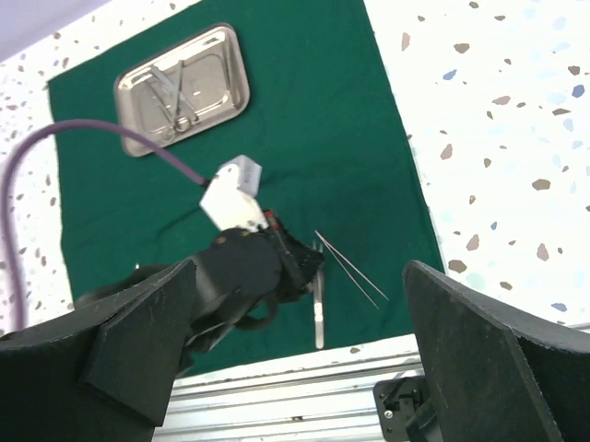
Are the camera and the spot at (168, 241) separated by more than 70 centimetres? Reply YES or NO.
NO
